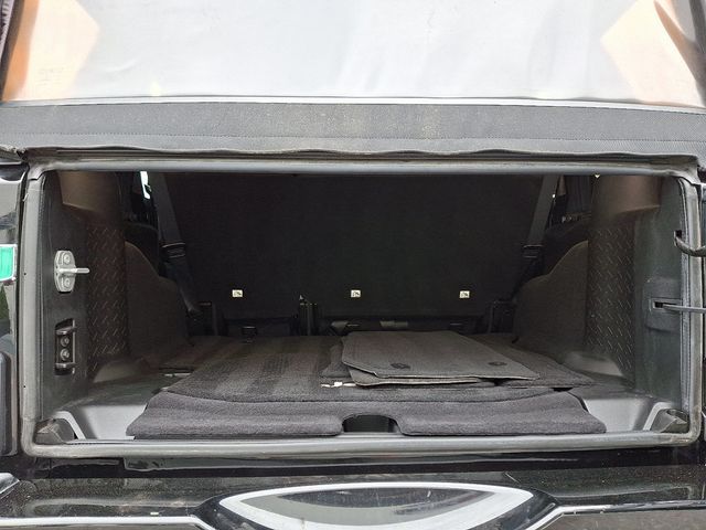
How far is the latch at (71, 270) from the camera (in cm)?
95.5
